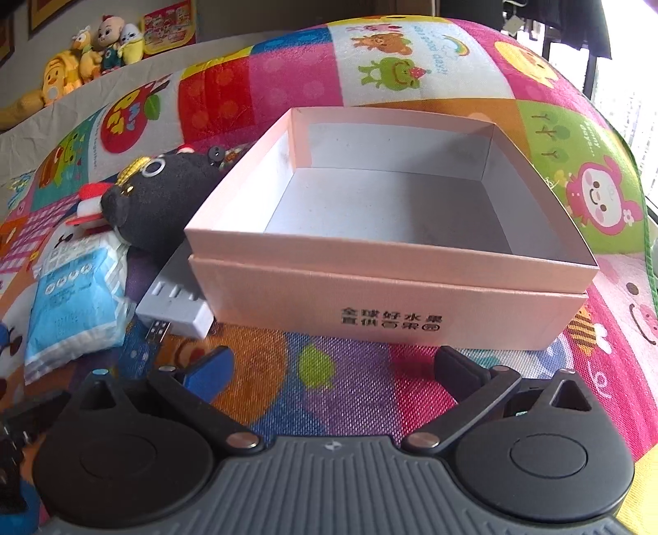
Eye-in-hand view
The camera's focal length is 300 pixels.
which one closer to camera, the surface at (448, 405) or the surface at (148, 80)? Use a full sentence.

The nearer to the camera, of the surface at (448, 405) and the surface at (148, 80), is the surface at (448, 405).

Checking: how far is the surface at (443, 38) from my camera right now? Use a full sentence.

The surface at (443, 38) appears at a camera distance of 289 mm.

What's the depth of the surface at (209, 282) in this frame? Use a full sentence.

From where the picture was taken, the surface at (209, 282) is about 149 mm away.

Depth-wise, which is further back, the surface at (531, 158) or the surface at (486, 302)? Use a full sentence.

Of the surface at (531, 158) and the surface at (486, 302), the more remote from the camera is the surface at (531, 158).

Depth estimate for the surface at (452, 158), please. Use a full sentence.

The distance between the lens and the surface at (452, 158) is 269 mm.

